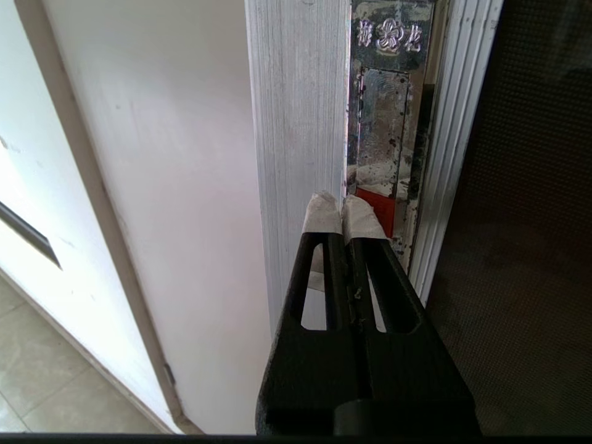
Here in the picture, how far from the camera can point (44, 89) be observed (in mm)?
627

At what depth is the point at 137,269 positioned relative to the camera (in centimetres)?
85.0

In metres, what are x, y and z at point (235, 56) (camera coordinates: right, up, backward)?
(-0.059, 0.163, -0.392)

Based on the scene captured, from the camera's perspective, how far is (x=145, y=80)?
1.651 ft

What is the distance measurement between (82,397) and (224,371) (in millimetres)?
1067

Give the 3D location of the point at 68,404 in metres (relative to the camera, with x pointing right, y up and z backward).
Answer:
(-0.870, -0.697, -1.526)

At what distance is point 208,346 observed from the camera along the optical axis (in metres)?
0.806

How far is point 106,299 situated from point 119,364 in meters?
0.393

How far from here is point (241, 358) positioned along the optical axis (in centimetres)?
72.4

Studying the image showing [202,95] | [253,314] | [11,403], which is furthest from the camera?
[11,403]

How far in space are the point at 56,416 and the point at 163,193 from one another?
1357mm

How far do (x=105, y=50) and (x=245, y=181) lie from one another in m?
0.261

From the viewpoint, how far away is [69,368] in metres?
1.643

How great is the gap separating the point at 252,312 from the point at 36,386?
4.826ft

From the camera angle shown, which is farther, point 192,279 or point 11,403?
point 11,403

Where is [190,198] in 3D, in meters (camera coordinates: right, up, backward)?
(-0.151, 0.034, -0.571)

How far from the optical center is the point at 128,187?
0.670 meters

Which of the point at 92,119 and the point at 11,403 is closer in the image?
the point at 92,119

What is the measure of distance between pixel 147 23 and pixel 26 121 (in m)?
0.429

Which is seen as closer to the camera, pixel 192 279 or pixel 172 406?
pixel 192 279

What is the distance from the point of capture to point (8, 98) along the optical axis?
0.724 metres

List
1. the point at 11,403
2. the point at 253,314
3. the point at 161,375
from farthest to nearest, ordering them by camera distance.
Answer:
1. the point at 11,403
2. the point at 161,375
3. the point at 253,314

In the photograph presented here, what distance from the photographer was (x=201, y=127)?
480mm
